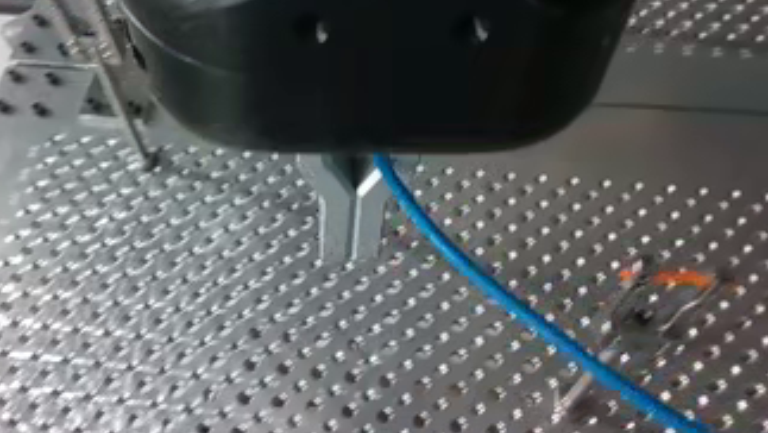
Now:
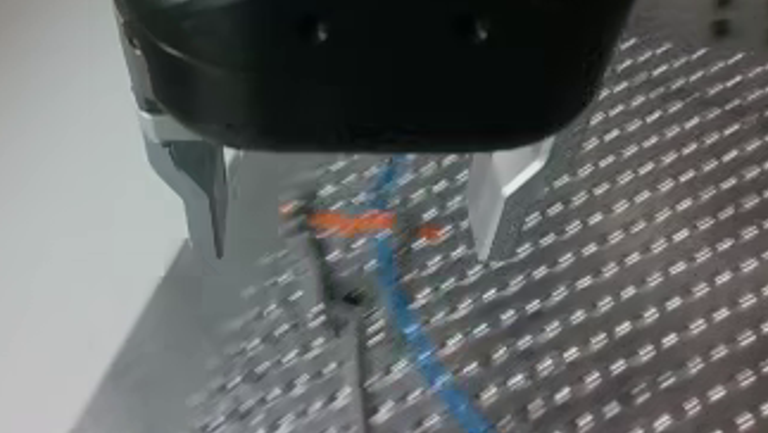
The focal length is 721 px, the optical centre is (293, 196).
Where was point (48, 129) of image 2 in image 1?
out of view
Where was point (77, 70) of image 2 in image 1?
out of view
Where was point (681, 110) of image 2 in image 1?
[286, 220]
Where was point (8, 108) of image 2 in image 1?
out of view
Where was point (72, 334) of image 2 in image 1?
out of view
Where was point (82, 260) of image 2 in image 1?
out of view
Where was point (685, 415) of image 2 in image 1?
out of view
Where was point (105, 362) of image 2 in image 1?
out of view
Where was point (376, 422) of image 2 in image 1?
out of view
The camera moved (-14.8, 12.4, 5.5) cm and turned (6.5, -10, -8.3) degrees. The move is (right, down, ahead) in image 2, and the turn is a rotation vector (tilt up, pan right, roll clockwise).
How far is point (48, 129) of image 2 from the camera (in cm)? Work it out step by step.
Match in image 1: out of view, so can't triangulate
Depth by eye ~ 49.7 cm
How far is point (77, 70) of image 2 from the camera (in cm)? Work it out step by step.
Match in image 1: out of view, so can't triangulate
Depth by eye ~ 53.9 cm
